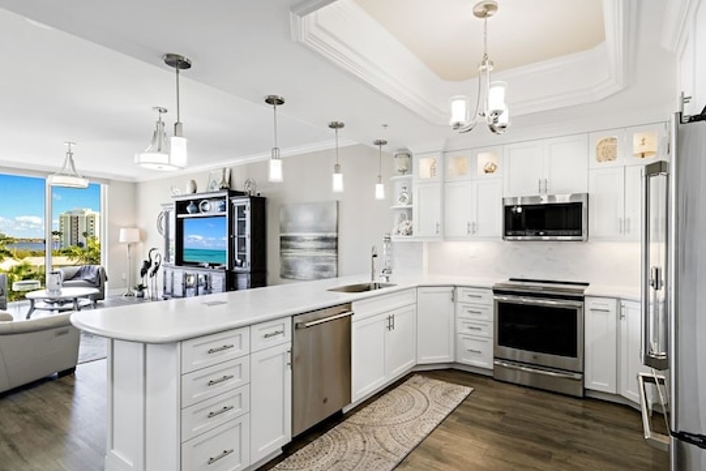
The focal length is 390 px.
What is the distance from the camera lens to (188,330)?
1939 mm

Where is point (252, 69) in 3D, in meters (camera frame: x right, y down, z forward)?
(-0.64, -1.07, 2.59)

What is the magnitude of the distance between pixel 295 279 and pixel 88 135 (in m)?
3.46

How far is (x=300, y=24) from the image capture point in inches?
81.6

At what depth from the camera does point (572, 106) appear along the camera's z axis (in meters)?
3.17

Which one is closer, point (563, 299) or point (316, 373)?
point (316, 373)

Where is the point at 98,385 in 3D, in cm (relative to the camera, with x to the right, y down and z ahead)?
(-235, 140, 372)

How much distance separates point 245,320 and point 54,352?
9.29 ft

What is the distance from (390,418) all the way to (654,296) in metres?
2.06

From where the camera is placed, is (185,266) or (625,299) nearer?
(625,299)

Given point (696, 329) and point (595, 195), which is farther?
point (595, 195)

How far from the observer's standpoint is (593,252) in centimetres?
374

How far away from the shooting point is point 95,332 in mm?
2000

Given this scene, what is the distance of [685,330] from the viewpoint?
48.9 inches

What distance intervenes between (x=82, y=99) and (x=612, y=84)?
16.0 feet

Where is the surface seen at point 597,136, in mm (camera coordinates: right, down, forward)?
(2281, -923, 3512)

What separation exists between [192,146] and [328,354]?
15.1 ft

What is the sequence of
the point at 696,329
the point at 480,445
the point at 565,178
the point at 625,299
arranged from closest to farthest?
the point at 696,329 < the point at 480,445 < the point at 625,299 < the point at 565,178

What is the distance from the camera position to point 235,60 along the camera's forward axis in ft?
8.15

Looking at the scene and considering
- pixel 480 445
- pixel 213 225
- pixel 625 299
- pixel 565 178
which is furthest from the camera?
pixel 213 225

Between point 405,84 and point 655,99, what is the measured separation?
202 centimetres

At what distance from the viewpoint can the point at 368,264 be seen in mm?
5291

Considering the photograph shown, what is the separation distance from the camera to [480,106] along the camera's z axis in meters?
3.57
